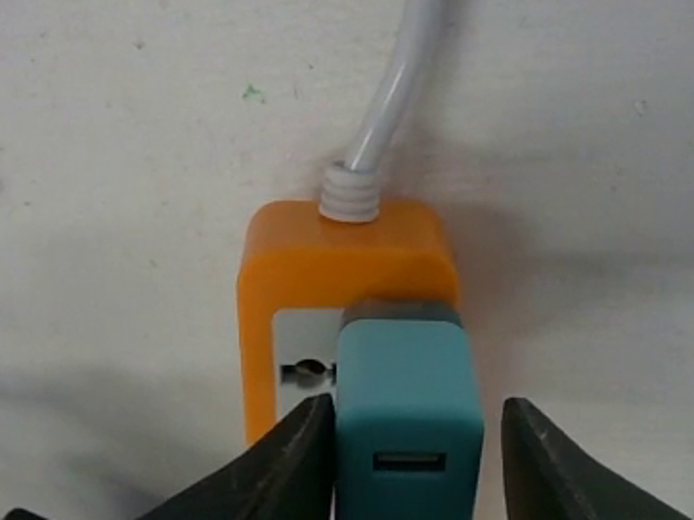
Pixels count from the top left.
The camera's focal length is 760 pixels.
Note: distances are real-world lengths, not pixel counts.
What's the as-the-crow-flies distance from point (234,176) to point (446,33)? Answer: ~0.070 m
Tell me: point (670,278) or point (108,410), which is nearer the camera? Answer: Point (670,278)
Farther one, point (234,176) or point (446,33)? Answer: Point (234,176)
